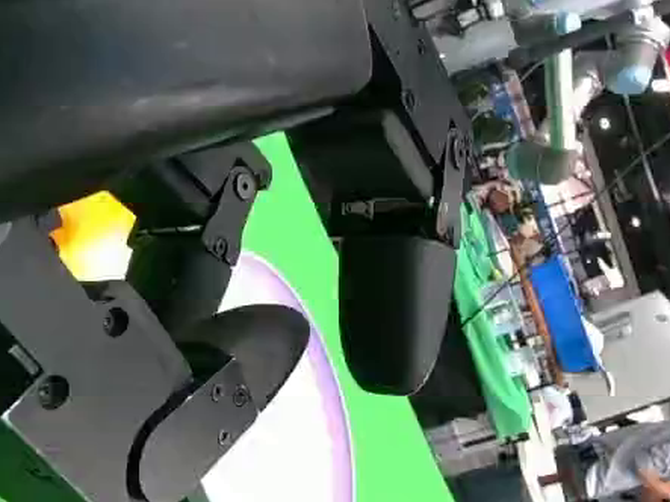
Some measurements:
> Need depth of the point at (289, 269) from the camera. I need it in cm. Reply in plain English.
The point at (289, 269) appears at a camera distance of 52.6 centimetres.
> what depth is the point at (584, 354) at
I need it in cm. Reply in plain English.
The camera sees the point at (584, 354) at a depth of 116.5 centimetres.
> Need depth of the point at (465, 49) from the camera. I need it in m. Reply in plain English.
The point at (465, 49) appears at a camera distance of 1.646 metres.
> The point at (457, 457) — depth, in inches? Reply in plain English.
Relative to the camera, the point at (457, 457) sits at a depth of 47.1 inches.
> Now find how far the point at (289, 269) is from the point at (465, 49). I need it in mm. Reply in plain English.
Measured in 3D, the distance from the point at (465, 49) to the point at (289, 269) is 1327 millimetres.
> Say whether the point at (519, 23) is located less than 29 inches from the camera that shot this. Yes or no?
no
